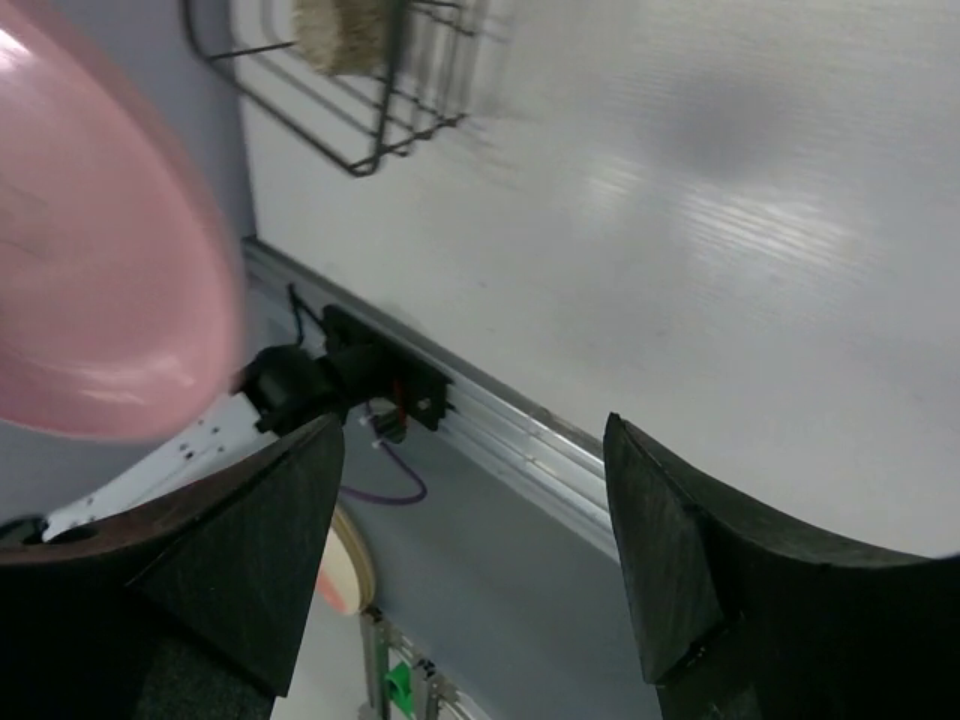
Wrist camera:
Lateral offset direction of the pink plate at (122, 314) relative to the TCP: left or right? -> left
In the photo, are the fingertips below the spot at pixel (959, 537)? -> no
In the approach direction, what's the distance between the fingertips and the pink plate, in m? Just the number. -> 0.064
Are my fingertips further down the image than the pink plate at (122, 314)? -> yes
